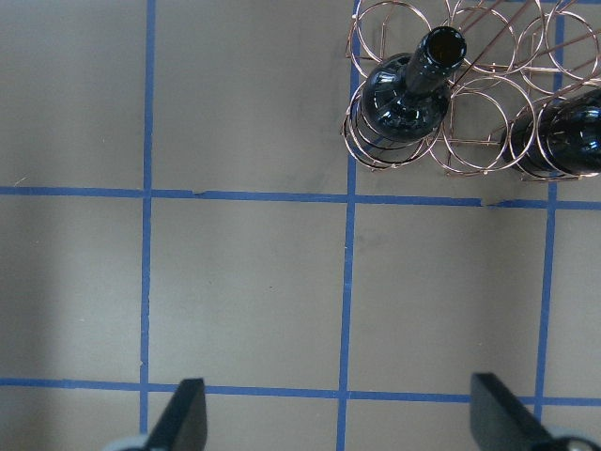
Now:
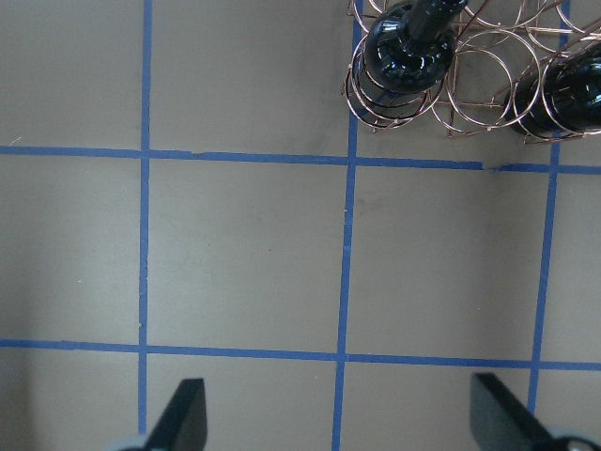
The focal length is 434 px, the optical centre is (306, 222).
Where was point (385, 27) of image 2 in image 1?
[381, 78]
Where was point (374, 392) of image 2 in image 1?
[376, 430]
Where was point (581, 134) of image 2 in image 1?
[577, 176]
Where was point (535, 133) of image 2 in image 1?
[532, 173]
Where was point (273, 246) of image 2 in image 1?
[274, 283]
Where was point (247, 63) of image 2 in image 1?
[247, 104]
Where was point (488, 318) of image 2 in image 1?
[490, 354]
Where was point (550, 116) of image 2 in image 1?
[546, 158]
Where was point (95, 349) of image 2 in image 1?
[96, 387]
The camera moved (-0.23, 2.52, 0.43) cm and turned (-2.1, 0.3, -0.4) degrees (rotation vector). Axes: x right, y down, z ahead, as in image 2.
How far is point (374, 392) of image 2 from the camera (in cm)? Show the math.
Match in image 1: (376, 430)
Lens distortion: small
Without the rotation = (376, 430) rotated by (2.1, -0.3, 0.4) degrees = (371, 411)
Parallax in y = 411 − 392 = 19 px
Pixels from centre = 411 − 222 = 189 px
Depth = (focal length × move down − pixels from centre × move ahead) ÷ parallax = (434 × 2.52 − 189 × 0.43) ÷ 19 = (1093.68 − 81.27) ÷ 19 = 1012.41 ÷ 19 = 53.3 cm
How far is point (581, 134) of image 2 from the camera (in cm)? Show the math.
Match in image 1: (577, 176)
Lens distortion: small
Without the rotation = (577, 176) rotated by (2.1, -0.3, 0.4) degrees = (575, 162)
Parallax in y = 162 − 134 = 28 px
Pixels from centre = 162 − 222 = -60 px
Depth = (focal length × move down − pixels from centre × move ahead) ÷ parallax = (434 × 2.52 − (-60) × 0.43) ÷ 28 = (1093.68 − (-25.8)) ÷ 28 = 1119.48 ÷ 28 = 40.0 cm
